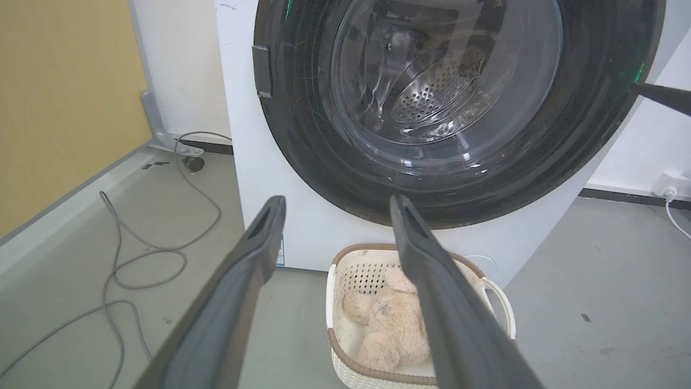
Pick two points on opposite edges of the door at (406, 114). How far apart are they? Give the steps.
Real span ≈ 48.9 cm
Endpoints: (264, 114), (626, 114)
Span in pixels = 626 - 264 = 362 px
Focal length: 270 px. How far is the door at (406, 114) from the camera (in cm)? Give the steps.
Depth = focal length · real span / span in pixels = 270 · 48.9 / 362 = 36.5 cm
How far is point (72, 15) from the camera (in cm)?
61.7
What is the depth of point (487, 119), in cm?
42.7
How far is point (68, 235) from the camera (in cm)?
68.3
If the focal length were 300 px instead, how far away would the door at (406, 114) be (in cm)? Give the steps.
Depth = focal length · real span / span in pixels = 300 · 48.9 / 362 = 40.5 cm
